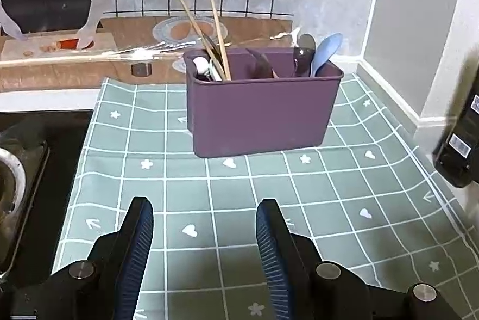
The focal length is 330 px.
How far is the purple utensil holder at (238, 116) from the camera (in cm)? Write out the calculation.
Real size ~ 18.3 cm
Edge pixels: (186, 104), (336, 96)
Size in pixels = sqrt((336 - 186)**2 + (104 - 96)**2) = 150 px
Distance = focal length * real size / size in pixels = 330 * 18.3 / 150 = 40.3 cm
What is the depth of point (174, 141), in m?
0.435
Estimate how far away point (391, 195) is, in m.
0.360
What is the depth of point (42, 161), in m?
0.375
